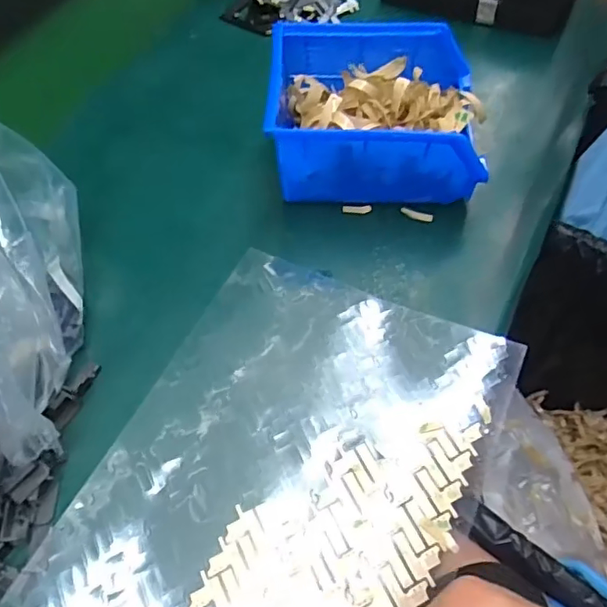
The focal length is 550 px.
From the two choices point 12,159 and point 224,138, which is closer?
point 12,159

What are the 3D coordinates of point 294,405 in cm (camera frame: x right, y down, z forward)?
(-0.5, 5.7, 31.0)

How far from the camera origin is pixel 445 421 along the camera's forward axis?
0.297m

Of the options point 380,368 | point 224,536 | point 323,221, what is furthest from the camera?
point 323,221

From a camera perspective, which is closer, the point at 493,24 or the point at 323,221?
the point at 323,221

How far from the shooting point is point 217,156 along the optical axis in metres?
0.402

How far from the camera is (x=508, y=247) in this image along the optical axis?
13.98 inches

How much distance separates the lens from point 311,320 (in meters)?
0.336

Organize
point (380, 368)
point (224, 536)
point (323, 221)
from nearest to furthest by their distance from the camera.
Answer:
point (224, 536) → point (380, 368) → point (323, 221)

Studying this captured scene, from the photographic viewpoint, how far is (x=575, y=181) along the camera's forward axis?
24.12 inches

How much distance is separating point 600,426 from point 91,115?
68.4cm

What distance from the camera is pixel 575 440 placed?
0.704 m

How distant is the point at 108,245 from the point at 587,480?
63.8cm

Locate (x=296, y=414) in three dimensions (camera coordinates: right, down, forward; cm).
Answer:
(-0.4, 6.2, 30.7)

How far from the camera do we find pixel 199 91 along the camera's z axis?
0.436m

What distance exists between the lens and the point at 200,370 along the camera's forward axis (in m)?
0.320

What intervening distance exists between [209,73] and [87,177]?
133 mm

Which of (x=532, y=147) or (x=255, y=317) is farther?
(x=532, y=147)

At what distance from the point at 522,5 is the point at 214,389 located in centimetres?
39.3

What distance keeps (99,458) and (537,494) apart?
17.97 inches

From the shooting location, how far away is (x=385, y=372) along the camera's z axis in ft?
1.041

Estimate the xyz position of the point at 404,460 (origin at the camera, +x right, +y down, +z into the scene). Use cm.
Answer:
(5.3, 8.2, 29.0)

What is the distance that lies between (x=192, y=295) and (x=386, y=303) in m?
0.121
